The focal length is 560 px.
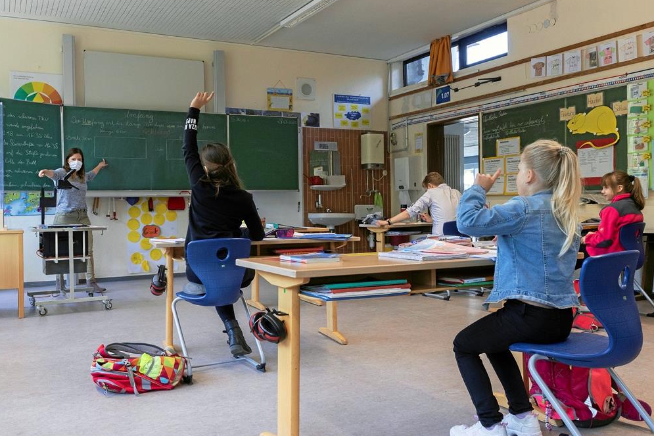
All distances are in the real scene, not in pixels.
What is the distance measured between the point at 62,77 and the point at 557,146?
6.20m

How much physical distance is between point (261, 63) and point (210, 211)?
5.04 metres

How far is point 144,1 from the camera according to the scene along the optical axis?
235 inches

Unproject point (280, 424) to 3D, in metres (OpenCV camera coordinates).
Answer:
(-0.17, 0.76, 2.09)

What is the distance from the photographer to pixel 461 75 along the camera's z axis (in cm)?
730

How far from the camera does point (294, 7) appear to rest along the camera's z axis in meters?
6.31

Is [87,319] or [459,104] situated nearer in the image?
[87,319]

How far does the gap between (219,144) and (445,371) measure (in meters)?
1.78

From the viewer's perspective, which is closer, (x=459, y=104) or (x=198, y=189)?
(x=198, y=189)

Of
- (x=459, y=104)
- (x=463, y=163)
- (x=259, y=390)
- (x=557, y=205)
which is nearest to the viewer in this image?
(x=557, y=205)

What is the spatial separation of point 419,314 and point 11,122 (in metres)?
4.70

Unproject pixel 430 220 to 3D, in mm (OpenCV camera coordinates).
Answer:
(1159, 28, 6314)

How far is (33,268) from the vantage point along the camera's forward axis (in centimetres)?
651

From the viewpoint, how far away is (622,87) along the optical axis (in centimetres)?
553

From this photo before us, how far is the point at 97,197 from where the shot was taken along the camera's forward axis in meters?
6.75

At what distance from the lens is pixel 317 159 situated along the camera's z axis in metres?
8.10

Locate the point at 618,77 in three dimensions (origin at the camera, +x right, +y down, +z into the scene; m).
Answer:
(2.86, -1.37, 5.55)

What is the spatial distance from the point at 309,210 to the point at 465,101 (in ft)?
8.46

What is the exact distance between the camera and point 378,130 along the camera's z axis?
8601 millimetres

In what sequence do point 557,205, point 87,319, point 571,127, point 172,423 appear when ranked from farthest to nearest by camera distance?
point 571,127, point 87,319, point 172,423, point 557,205

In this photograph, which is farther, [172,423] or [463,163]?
[463,163]

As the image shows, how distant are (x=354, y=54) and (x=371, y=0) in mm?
2071

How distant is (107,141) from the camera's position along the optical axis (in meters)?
6.62
